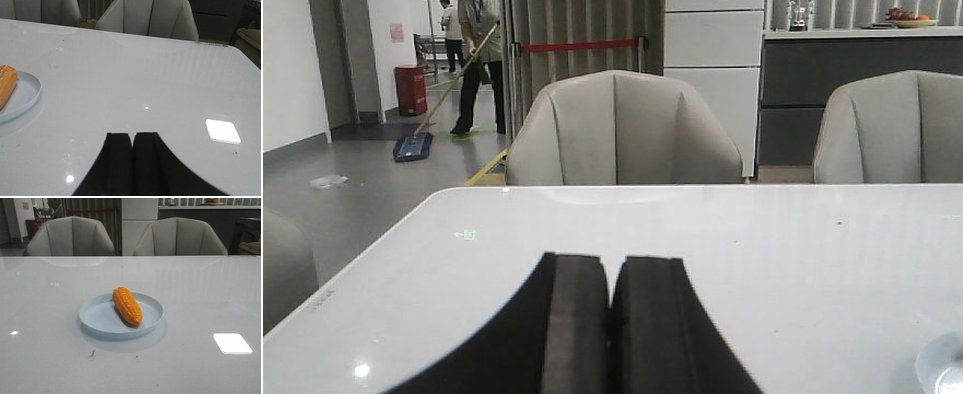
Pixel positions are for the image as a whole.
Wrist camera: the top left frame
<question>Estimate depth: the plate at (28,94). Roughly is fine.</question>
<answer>About 42 cm</answer>
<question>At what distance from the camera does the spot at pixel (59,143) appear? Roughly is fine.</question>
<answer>About 31 cm</answer>
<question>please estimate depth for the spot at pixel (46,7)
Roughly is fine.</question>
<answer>About 113 cm</answer>
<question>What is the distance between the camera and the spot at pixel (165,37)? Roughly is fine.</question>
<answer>About 101 cm</answer>
